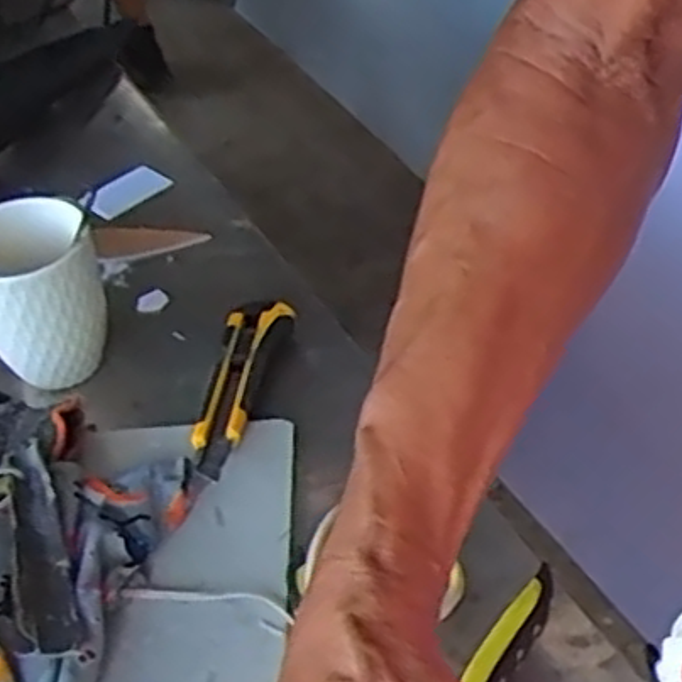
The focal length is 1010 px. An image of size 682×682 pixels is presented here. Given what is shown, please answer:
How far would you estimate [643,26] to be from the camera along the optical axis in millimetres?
351

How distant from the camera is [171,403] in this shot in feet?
2.099

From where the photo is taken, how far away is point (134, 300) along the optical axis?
722 millimetres

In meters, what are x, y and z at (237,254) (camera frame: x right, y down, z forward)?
(-0.075, -0.063, 0.742)

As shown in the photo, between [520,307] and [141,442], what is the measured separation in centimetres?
32.6

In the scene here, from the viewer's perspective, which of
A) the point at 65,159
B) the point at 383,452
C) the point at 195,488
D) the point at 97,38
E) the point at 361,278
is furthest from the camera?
the point at 361,278

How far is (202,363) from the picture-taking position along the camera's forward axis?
0.654 metres

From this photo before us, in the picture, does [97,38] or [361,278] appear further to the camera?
[361,278]

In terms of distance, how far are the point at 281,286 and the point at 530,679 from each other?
1.063 ft

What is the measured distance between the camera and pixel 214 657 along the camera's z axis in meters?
0.500

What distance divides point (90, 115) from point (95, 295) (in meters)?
0.396

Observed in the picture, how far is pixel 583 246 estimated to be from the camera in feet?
1.183

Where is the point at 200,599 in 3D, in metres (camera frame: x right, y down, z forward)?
(-0.073, 0.135, 0.522)

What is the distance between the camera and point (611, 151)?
369 millimetres

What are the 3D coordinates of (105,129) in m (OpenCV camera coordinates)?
(-0.220, -0.197, 0.959)

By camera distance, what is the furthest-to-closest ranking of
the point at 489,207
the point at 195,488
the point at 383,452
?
the point at 195,488 > the point at 489,207 > the point at 383,452

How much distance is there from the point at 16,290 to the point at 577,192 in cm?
34.9

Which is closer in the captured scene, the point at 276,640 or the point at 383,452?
the point at 383,452

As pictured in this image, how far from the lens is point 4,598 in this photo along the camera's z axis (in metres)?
0.488

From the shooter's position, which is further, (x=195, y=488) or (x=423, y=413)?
(x=195, y=488)

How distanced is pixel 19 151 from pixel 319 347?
1.246 ft

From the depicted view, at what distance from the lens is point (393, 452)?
31.8cm

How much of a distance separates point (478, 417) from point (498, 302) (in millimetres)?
40
